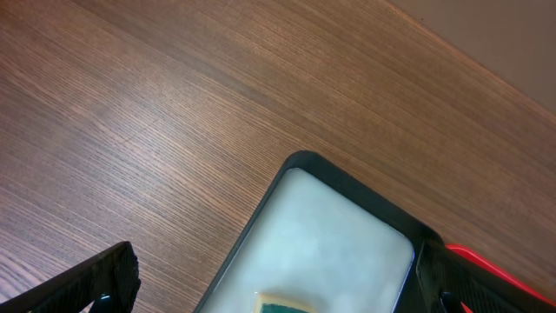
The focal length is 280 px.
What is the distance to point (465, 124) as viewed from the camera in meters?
0.377

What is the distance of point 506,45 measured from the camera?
37.7cm

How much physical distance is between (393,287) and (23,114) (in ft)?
1.336

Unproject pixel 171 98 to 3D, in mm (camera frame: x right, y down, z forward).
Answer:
(-116, -63, 304)

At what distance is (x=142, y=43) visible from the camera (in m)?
0.316

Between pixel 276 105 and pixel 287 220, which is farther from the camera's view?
pixel 276 105

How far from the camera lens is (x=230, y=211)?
0.933 feet

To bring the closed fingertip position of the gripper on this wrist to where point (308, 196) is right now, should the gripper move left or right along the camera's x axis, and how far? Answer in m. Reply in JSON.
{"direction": "right", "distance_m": 0.033}

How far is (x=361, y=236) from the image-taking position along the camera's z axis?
0.986ft

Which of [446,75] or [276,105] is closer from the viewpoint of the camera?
[276,105]

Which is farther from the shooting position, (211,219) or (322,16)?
(322,16)

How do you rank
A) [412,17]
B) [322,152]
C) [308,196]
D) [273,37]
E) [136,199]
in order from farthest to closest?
1. [412,17]
2. [273,37]
3. [322,152]
4. [308,196]
5. [136,199]

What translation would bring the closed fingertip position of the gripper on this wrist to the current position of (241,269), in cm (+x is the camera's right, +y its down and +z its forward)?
(-3.5, 7.3, 17.3)

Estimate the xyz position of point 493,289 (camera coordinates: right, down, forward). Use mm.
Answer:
(49, 30, 64)

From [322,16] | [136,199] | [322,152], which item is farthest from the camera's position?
[322,16]

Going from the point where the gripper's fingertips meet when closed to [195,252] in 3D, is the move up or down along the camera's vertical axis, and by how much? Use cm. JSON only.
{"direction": "down", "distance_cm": 5.7}

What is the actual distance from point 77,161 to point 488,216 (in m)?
0.464

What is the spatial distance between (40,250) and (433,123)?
0.447 m

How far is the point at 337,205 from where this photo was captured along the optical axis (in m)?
0.305

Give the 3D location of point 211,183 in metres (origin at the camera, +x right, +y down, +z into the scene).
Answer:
(-0.068, 0.027, 0.288)

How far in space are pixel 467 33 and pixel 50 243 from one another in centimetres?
54.7

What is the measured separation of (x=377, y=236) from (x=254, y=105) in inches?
7.77

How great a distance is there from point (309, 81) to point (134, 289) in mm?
299

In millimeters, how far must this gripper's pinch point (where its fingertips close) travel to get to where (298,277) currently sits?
202

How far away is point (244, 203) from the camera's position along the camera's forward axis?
0.289m

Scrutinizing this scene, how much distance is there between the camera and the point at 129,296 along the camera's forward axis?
0.091m

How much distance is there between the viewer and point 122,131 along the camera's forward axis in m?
0.284
